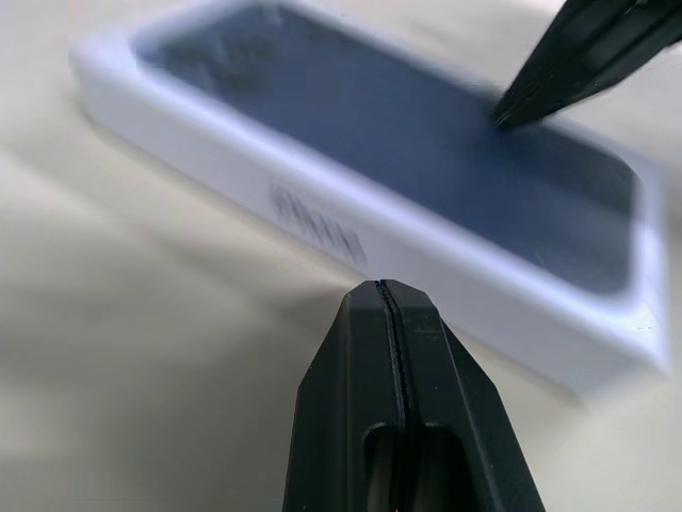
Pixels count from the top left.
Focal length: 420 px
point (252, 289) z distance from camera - 10.8 cm.
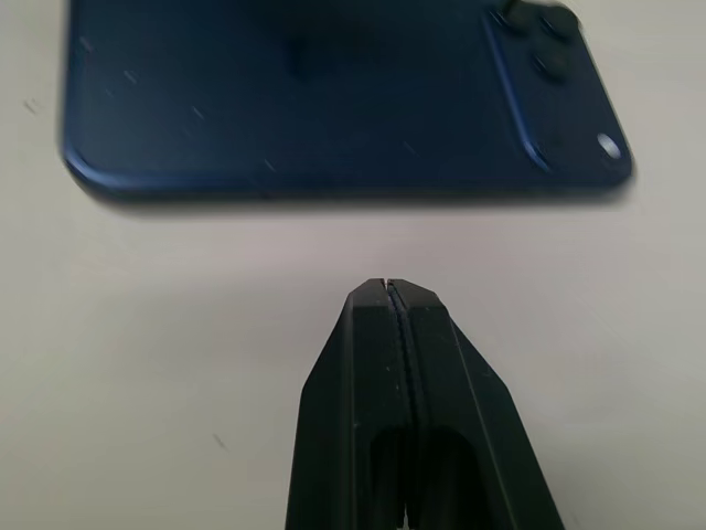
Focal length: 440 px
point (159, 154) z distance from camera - 10.6 cm.
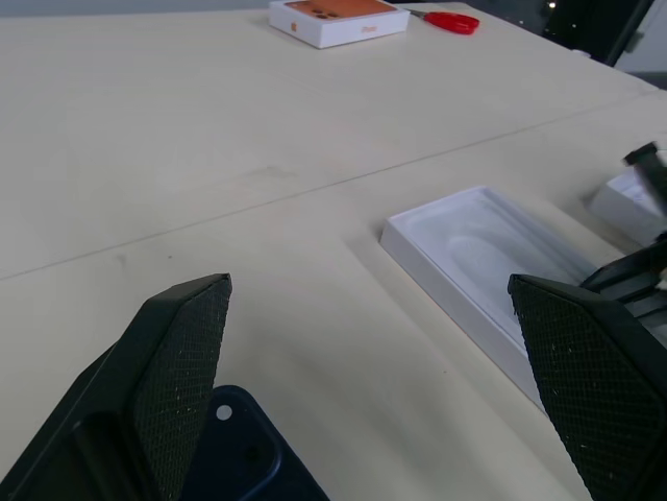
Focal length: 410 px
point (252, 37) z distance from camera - 49.1 cm.
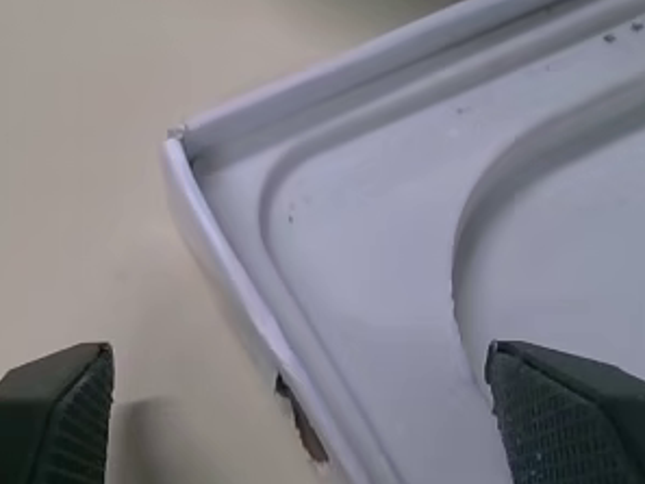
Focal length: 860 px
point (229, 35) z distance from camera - 13.7 cm.
